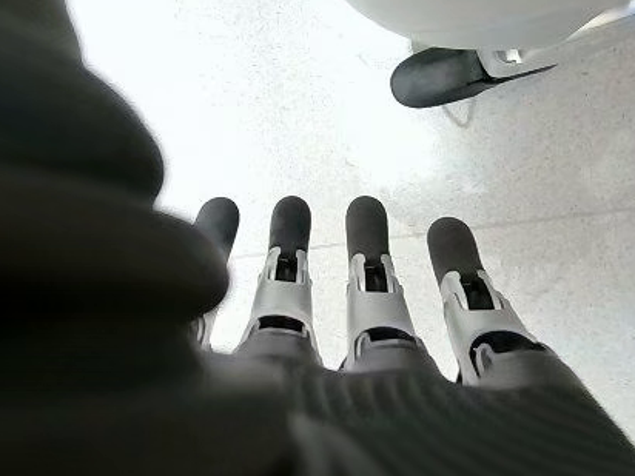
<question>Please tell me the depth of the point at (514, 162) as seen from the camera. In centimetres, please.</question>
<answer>51 centimetres</answer>
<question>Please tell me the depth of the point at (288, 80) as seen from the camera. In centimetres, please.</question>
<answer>54 centimetres</answer>
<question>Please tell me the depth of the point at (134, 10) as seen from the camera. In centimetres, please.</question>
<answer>55 centimetres</answer>
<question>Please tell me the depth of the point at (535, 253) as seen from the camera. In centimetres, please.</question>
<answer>53 centimetres</answer>
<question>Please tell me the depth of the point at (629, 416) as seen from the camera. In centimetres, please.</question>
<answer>54 centimetres</answer>
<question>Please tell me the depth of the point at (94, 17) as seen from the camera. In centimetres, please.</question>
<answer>56 centimetres</answer>
